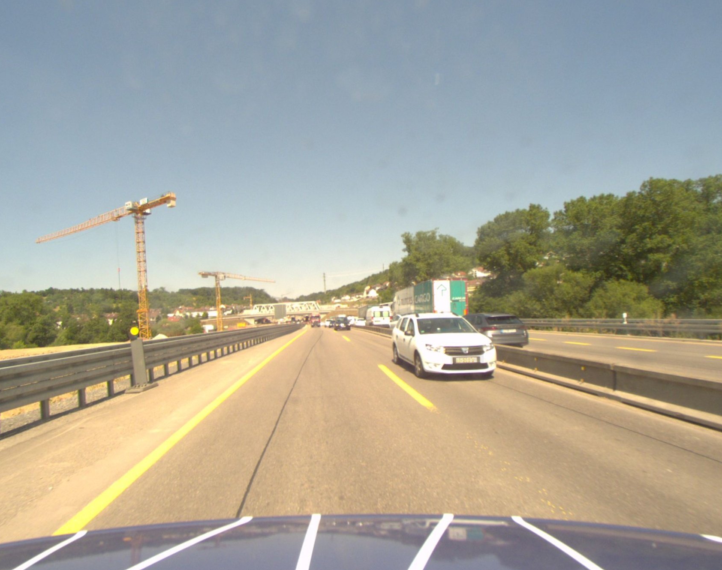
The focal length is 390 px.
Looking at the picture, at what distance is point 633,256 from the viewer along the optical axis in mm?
79010

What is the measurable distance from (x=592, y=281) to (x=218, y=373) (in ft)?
258

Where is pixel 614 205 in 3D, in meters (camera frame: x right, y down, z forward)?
(46.59, -14.39, 81.41)

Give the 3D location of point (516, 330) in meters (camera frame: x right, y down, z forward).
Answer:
(4.98, 1.55, 13.43)

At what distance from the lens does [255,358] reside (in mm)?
15427

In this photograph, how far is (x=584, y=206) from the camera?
274 feet

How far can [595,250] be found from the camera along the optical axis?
83932 millimetres

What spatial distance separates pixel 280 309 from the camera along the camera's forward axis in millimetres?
40820

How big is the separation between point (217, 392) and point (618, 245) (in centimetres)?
9261

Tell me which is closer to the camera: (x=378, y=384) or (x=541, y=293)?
(x=378, y=384)

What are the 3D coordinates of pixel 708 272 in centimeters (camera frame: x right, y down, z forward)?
(5561, -155, 7125)

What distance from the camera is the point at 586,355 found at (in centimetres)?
1361

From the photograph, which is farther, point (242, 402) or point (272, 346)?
point (272, 346)

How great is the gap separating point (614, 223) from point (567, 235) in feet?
25.6

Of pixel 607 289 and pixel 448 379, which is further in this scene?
pixel 607 289

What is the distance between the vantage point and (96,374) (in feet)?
23.3

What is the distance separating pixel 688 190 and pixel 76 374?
315 feet

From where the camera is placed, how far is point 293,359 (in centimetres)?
1473

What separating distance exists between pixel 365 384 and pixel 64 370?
5934mm

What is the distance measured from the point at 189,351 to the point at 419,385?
25.9 ft

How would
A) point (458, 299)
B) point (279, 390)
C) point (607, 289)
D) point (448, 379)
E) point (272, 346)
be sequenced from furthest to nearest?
point (607, 289), point (458, 299), point (272, 346), point (448, 379), point (279, 390)

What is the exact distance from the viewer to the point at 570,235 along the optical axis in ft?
273

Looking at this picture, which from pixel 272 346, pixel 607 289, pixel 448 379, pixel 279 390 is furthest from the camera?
pixel 607 289
